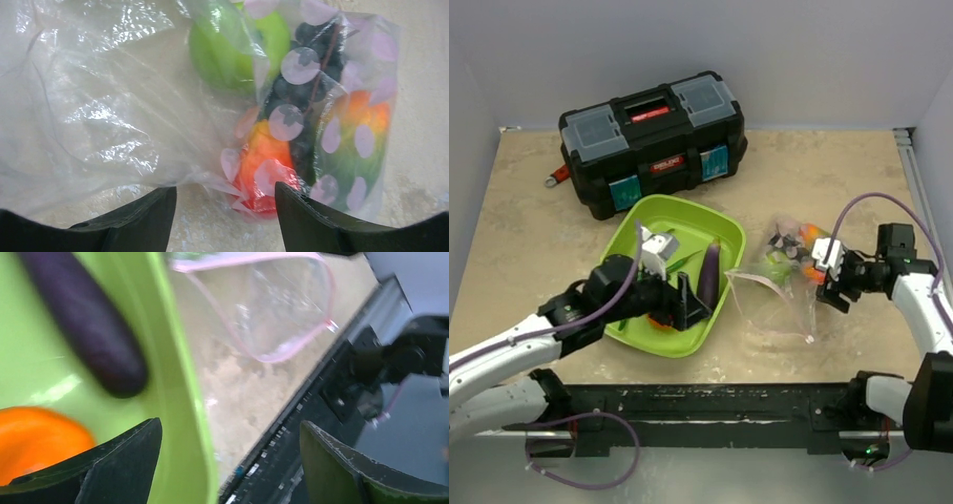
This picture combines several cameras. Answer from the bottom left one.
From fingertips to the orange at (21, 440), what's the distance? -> 140 mm
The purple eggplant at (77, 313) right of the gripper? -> no
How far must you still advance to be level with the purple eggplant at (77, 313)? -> 96 mm
